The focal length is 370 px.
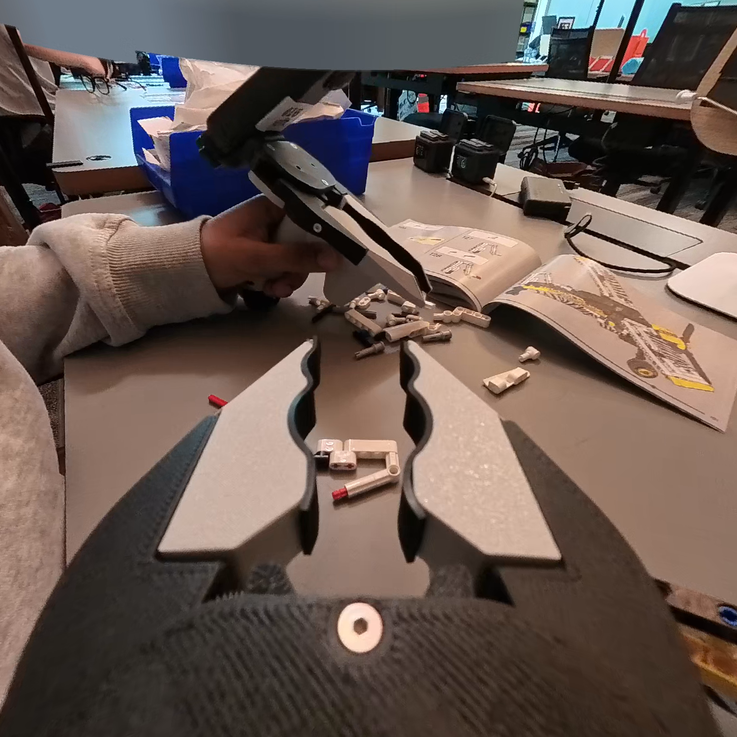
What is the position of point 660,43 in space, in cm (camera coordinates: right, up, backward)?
(149.6, 166.6, -192.8)

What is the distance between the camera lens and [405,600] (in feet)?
0.18

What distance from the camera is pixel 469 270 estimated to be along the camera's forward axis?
1.124 feet

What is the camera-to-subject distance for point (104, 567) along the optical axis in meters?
0.06

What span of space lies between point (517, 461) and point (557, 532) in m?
0.02

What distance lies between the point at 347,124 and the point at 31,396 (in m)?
0.47

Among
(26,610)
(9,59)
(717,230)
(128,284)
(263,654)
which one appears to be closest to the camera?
(263,654)

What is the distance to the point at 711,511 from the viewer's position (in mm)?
194

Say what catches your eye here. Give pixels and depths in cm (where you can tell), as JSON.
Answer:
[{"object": "small white bent-arm lego subassembly", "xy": [372, 447], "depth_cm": 20.9}, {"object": "grey worktop", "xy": [587, 481]}]

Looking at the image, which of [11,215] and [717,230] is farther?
[11,215]

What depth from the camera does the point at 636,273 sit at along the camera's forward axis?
39.8 centimetres

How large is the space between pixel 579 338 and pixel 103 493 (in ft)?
1.06

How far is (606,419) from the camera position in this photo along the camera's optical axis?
240 mm

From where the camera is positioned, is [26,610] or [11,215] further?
[11,215]

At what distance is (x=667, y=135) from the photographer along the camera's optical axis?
4.835 ft

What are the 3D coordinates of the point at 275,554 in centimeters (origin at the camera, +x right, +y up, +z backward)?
(-1.7, -3.5, -6.8)

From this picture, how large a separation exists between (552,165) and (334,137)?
2601 mm

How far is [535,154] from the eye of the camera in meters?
2.50
